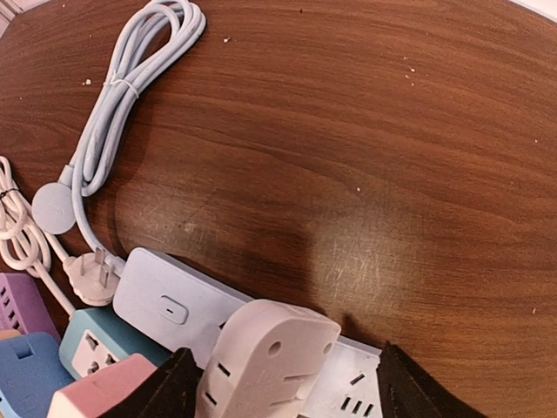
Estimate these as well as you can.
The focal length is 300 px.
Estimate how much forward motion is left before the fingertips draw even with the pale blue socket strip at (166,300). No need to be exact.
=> 2 inches
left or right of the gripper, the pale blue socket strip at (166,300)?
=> Left
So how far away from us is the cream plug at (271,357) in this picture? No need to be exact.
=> 4 inches
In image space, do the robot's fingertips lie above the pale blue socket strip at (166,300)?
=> No
